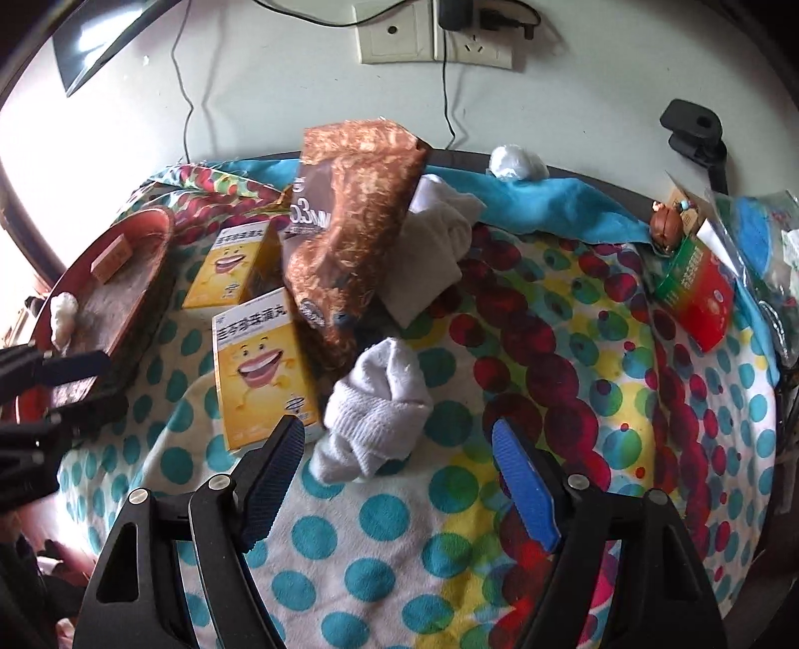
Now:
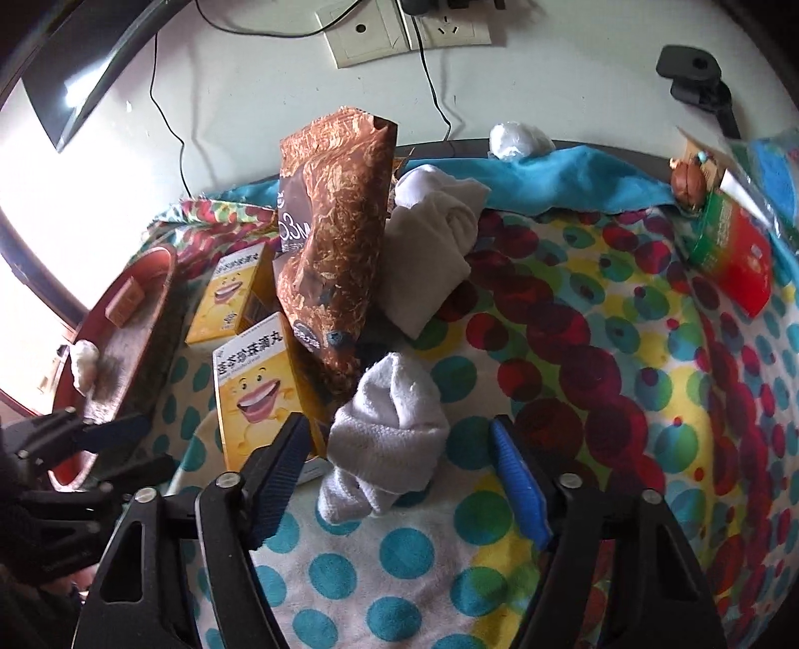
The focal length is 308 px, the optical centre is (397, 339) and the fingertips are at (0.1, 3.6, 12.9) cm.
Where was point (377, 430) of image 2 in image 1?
[375, 401]
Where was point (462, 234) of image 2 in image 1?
[458, 243]
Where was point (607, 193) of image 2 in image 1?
[589, 224]
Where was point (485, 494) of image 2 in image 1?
[456, 468]
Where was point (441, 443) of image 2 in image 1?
[425, 419]
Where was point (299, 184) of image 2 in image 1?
[325, 175]
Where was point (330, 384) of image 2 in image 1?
[325, 360]
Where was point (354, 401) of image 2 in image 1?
[351, 376]
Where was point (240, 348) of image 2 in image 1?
[242, 317]
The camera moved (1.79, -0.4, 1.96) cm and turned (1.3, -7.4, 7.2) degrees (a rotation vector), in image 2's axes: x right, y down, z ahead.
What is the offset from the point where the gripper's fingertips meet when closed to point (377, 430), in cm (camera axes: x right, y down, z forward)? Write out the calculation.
In image 1: (375, 401)
Lens distortion: small
With the camera's turn undone = (375, 401) rotated by (-1.3, 7.4, -7.2) degrees = (423, 408)
Parallax in x = 423 − 377 = 46 px
Pixels from centre = 423 − 397 = 26 px
Depth = (focal length × move right − pixels from centre × move ahead) / parallax = (308 × 1.79 − 26 × 1.96) / 46 = (551.32 − 50.96) / 46 = 500.36 / 46 = 10.9 cm
Right of the camera = (x − centre x) × depth / focal length = (377 − 397) × 10.9 / 308 = -0.7 cm
Down from the camera = (y − centre y) × depth / focal length = (430 − 339) × 10.9 / 308 = 3.2 cm
Offset = (right, down, depth) − fingertips = (-0.7, 3.2, 10.9) − (0.1, 3.6, 12.9) = (-0.8, -0.4, -2.0) cm
Would closing now pinch that exact spot? yes
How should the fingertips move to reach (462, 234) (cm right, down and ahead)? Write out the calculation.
In image 1: (458, 243)
Lens distortion: small
With the camera's turn undone = (458, 243) rotated by (-1.3, 7.4, -7.2) degrees = (487, 238)
Parallax in x = 487 − 462 = 25 px
Pixels from centre = 487 − 397 = 90 px
Depth = (focal length × move right − pixels from centre × move ahead) / parallax = (308 × 1.79 − 90 × 1.96) / 25 = (551.32 − 176.4) / 25 = 374.92 / 25 = 15.0 cm
Right of the camera ≈ 3.3 cm
Down from the camera ≈ -5.4 cm
Offset = (right, down, depth) − fingertips = (3.3, -5.4, 15.0) − (0.1, 3.6, 12.9) = (3.2, -9.0, 2.1) cm
Would closing now pinch that exact spot? no
